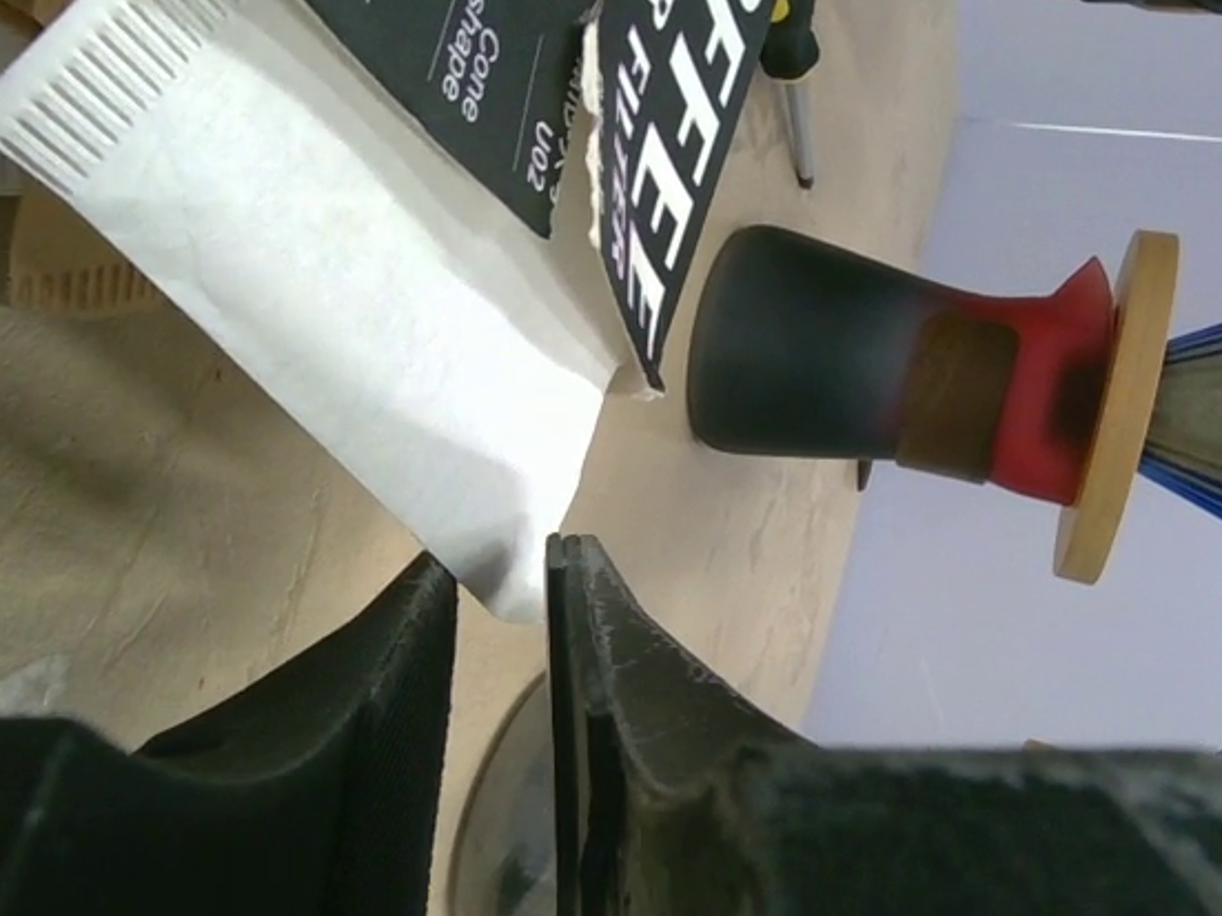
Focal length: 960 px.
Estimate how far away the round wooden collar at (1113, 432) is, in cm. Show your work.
True size ≈ 11.0 cm
Edge pixels: (1078, 579), (1161, 234)
Apparent size = √((1161 - 1078)² + (579 - 234)²) = 355 px
Depth = focal length × true size / apparent size = 960 × 11.0 / 355 = 29.7 cm
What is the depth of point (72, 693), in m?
0.135
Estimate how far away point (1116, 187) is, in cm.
87.3
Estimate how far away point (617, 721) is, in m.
0.077
